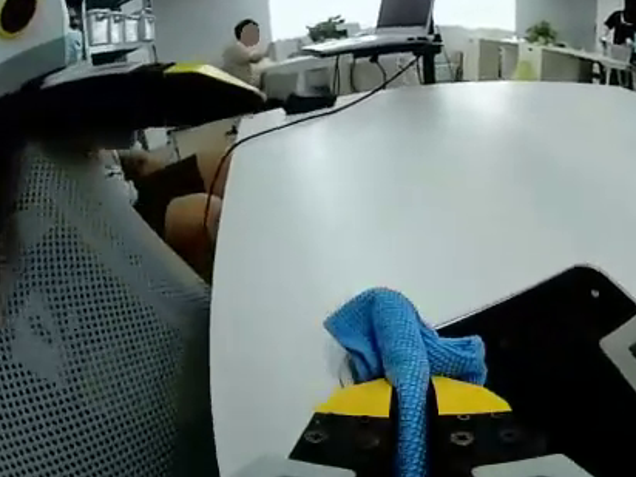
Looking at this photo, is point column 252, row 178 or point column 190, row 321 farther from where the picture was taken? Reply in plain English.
Point column 252, row 178, by depth.
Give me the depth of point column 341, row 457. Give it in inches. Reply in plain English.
It's roughly 2.4 inches from the lens.
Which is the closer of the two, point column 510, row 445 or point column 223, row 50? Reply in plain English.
Point column 510, row 445 is closer to the camera.
